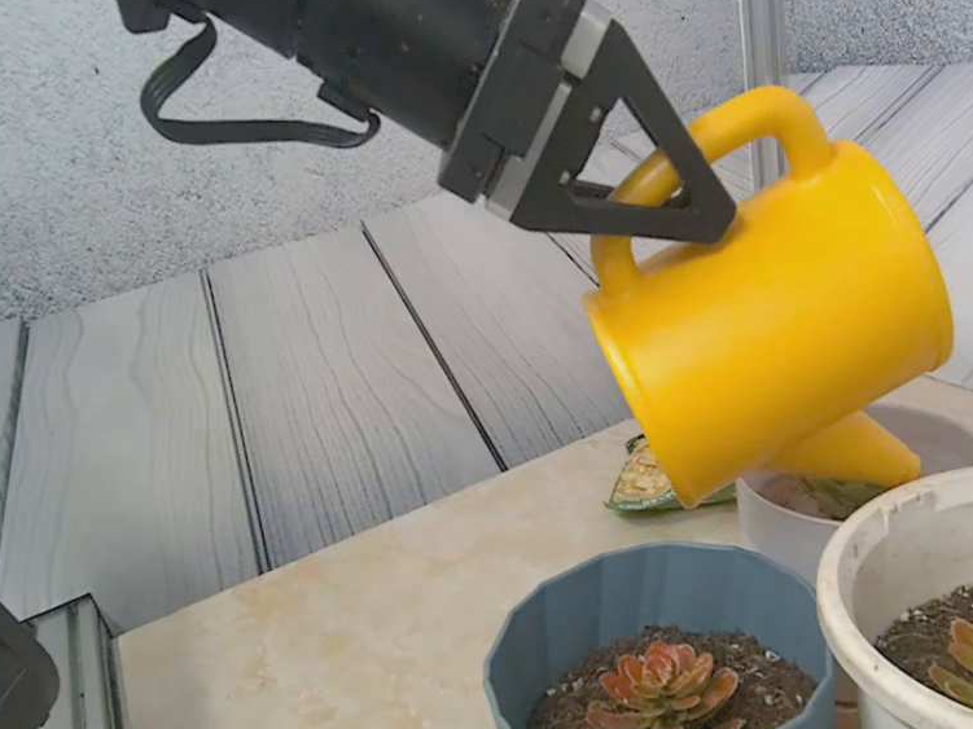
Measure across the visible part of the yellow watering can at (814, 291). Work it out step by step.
True size ≈ 11.9 cm
Opposite edges: (620, 385), (927, 238)
Size in the image = sqrt((927 - 620)^2 + (385 - 238)^2) = 340 px
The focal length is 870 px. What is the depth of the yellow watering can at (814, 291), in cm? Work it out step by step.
Distance from the camera = focal length * true size / size in the image = 870 * 11.9 / 340 = 30.4 cm
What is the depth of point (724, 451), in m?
0.332
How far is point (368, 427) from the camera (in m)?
0.757
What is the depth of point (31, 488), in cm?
69.6
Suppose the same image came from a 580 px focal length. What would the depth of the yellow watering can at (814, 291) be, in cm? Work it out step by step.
Distance from the camera = focal length * true size / size in the image = 580 * 11.9 / 340 = 20.3 cm
